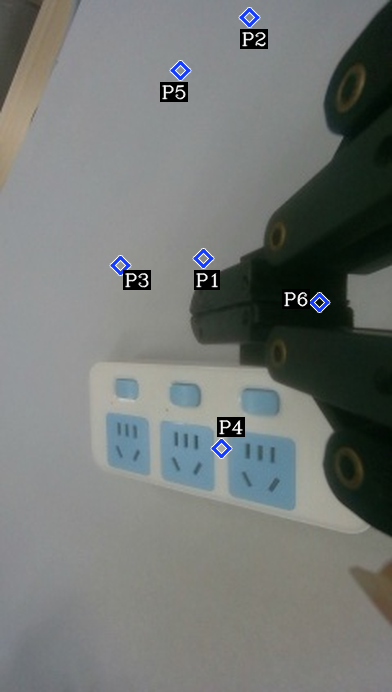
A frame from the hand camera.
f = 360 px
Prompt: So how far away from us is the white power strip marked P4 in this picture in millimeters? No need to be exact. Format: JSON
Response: {"estimate_mm": 179}

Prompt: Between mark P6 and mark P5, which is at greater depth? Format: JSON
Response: {"estimate": "mark P5"}

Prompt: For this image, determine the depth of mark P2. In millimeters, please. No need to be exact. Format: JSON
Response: {"estimate_mm": 217}

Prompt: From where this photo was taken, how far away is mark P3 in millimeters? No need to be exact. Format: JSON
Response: {"estimate_mm": 262}

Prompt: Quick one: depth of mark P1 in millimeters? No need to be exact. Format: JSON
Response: {"estimate_mm": 227}

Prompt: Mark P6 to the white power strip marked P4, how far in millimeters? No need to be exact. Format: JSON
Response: {"estimate_mm": 116}

